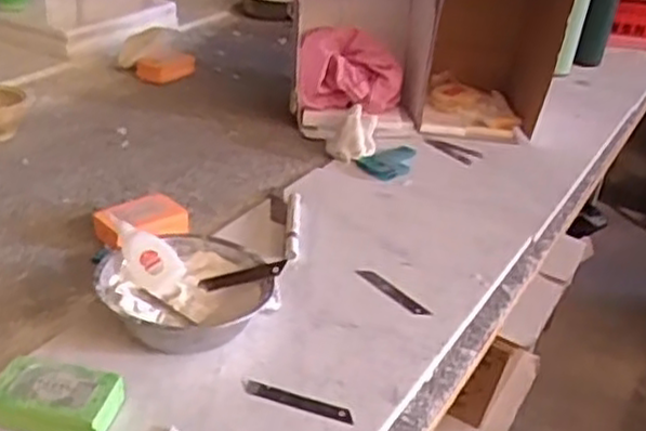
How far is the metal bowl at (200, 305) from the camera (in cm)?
74.6
